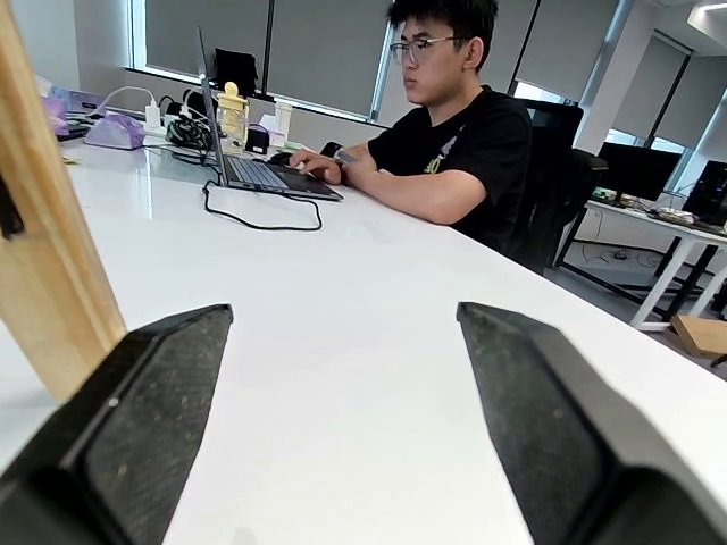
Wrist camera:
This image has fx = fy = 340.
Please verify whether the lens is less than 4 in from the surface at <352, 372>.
no
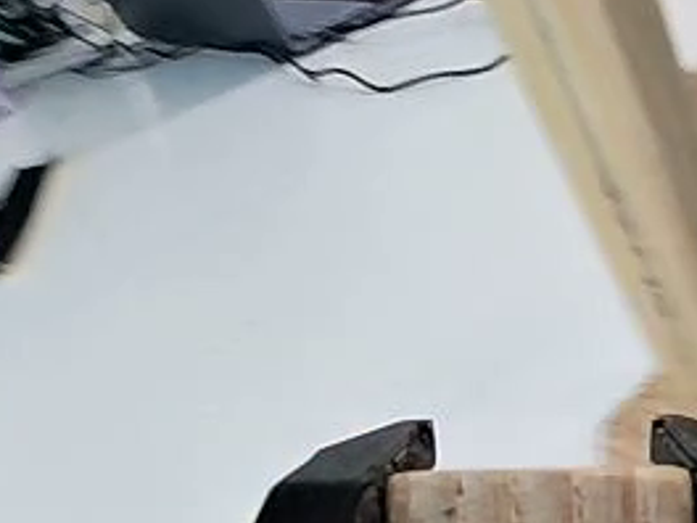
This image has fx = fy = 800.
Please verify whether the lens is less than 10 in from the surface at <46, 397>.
no
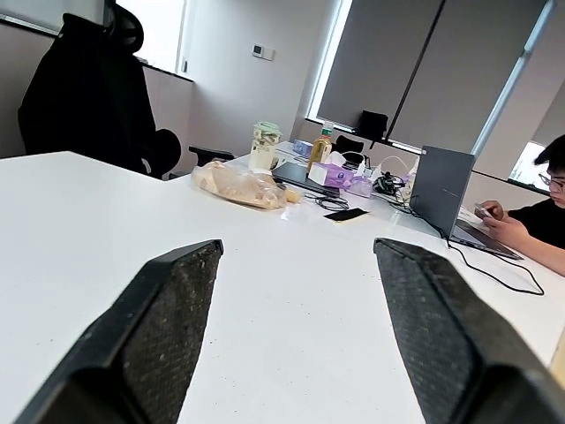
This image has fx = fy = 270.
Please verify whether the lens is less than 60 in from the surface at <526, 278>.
yes
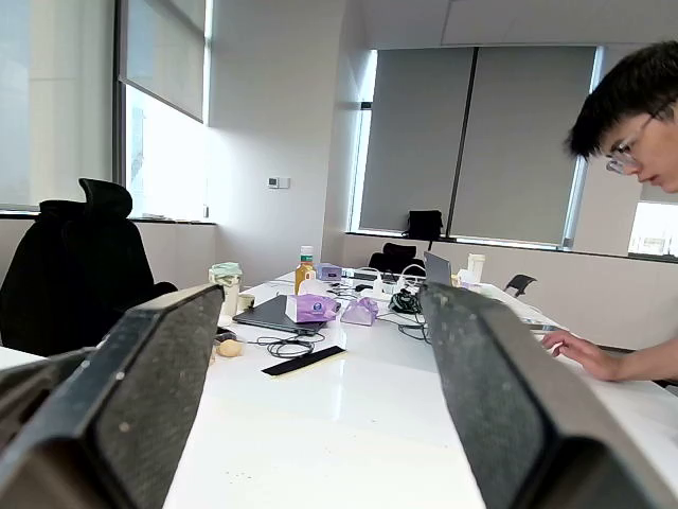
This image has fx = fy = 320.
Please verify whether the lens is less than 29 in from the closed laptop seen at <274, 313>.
no
